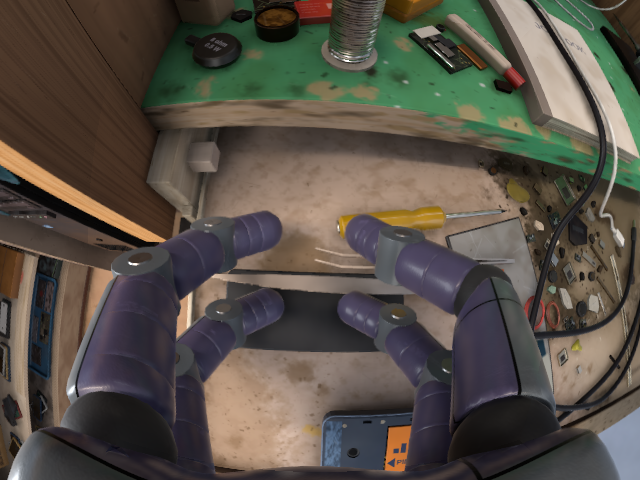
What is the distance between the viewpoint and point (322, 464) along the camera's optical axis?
140 mm

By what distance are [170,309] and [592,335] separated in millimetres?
311

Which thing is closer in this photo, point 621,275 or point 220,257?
point 220,257

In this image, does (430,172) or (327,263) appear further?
(430,172)

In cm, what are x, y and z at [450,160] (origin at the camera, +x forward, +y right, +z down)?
(20.1, 9.8, -6.0)

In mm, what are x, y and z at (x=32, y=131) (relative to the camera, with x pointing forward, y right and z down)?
(57, -91, -34)

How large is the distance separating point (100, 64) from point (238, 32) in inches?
3.27

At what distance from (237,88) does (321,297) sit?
0.406 feet

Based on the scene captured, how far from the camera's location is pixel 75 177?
3.28 inches

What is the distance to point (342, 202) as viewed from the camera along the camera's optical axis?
0.189 meters

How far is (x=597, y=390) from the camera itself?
0.163 m

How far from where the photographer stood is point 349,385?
0.536 ft

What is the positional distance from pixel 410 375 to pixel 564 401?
7.54 inches

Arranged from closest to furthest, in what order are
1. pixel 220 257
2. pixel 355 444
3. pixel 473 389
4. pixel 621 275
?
pixel 473 389
pixel 220 257
pixel 355 444
pixel 621 275

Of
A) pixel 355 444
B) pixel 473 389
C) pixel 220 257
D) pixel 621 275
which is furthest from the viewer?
pixel 621 275

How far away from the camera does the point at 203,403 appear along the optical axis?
0.091 metres

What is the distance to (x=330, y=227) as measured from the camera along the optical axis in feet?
0.606

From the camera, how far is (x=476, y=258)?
172 millimetres

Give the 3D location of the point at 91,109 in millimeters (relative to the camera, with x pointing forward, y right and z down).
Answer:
(85, -91, -52)

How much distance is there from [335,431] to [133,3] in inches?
9.80

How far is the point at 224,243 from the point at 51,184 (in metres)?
0.077

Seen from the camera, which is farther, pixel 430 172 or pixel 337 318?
pixel 430 172

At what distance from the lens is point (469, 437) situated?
38 millimetres
